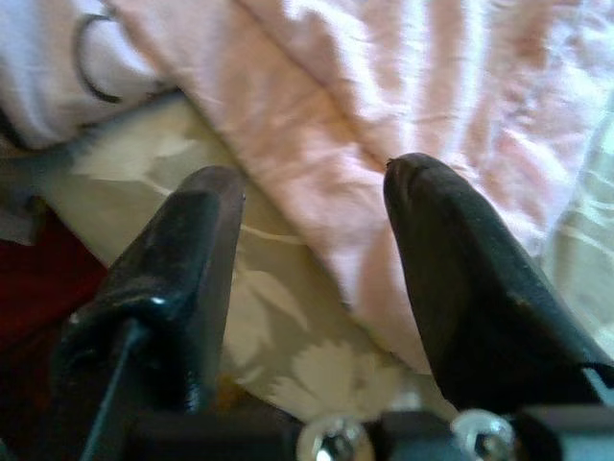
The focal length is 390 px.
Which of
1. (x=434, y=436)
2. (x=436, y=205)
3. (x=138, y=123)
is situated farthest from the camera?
(x=138, y=123)

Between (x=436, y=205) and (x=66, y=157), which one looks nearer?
(x=436, y=205)

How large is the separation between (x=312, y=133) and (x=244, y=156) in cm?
3.8

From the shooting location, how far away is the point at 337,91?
0.182m

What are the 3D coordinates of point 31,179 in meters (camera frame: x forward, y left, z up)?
(0.243, 0.171, 0.030)

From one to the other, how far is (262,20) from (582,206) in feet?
0.637

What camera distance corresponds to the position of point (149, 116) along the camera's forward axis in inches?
8.37

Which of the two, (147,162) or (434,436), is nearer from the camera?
(434,436)

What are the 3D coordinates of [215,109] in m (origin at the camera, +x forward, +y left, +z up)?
(0.201, 0.046, 0.061)

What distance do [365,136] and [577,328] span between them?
0.130 metres

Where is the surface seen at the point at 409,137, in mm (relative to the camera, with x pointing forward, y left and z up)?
(181, -50, 42)

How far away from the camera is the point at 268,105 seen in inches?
7.56

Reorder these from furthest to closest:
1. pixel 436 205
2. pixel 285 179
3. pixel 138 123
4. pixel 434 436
pixel 138 123, pixel 285 179, pixel 436 205, pixel 434 436

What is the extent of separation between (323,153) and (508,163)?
0.093 meters

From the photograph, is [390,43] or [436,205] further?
[390,43]

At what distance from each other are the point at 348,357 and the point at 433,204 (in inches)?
5.52

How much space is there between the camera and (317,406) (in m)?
0.215

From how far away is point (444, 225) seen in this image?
0.222ft

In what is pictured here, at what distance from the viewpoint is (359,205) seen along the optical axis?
0.173 meters

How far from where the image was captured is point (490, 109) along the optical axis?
0.195 m

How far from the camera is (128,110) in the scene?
21.3cm

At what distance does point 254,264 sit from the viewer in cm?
20.5

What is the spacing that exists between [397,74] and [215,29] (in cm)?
9.5
